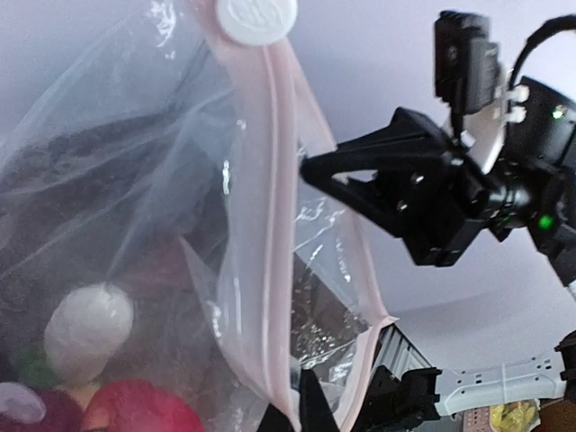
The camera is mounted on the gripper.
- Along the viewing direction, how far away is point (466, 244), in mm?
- 163 millimetres
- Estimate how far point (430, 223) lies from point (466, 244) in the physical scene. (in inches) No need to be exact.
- 1 inch
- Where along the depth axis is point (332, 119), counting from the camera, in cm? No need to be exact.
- 52 centimetres
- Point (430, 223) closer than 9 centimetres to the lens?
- No
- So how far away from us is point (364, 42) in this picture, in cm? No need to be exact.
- 44 centimetres
